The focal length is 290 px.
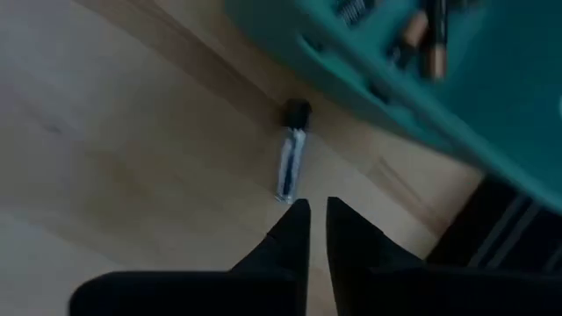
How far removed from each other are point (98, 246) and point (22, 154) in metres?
0.043

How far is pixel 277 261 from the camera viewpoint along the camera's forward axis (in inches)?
2.39

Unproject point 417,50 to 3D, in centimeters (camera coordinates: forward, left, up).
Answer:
(12.6, -6.0, 4.8)

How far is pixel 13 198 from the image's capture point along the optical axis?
0.102 metres

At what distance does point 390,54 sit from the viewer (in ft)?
0.406

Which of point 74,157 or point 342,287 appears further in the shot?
point 74,157

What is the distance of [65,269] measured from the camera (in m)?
0.110

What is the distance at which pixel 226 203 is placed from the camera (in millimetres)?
124

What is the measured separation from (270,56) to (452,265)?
142 millimetres

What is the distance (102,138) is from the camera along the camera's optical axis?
0.348ft

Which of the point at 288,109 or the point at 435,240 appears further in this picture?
the point at 435,240

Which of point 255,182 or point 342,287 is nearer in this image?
point 342,287

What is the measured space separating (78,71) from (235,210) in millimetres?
78

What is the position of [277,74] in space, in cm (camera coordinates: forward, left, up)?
(12.0, 0.2, 3.6)

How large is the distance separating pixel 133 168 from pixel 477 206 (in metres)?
0.175

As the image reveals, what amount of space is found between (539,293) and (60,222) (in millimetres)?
137

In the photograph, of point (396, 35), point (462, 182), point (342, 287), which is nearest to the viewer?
point (342, 287)

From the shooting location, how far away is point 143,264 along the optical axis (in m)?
0.118

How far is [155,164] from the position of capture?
0.371 feet

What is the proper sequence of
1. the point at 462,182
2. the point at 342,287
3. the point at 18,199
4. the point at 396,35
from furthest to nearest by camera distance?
the point at 462,182 > the point at 396,35 > the point at 18,199 > the point at 342,287

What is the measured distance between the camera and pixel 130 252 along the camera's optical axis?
116mm

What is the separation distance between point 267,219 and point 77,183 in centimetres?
7.6

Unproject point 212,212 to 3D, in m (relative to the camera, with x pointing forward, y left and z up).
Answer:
(0.123, 0.030, -0.023)
